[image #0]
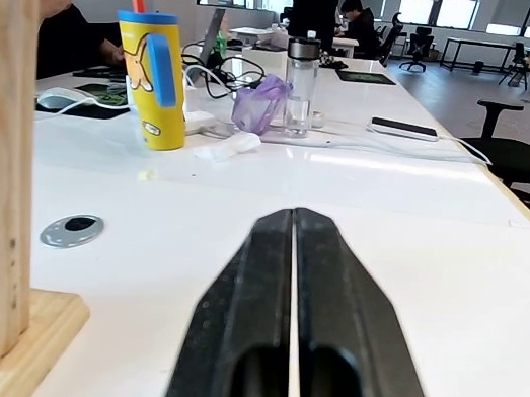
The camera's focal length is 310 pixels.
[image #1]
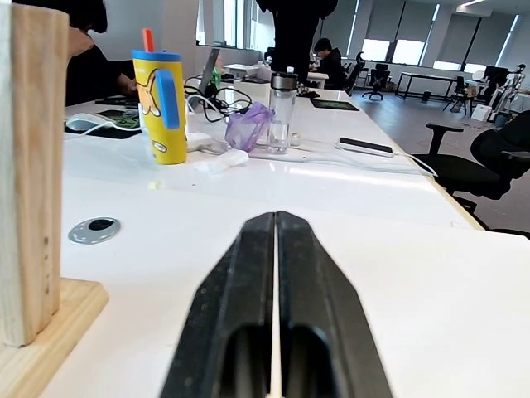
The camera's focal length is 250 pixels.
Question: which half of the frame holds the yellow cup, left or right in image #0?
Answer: left

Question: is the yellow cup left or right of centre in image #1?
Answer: left

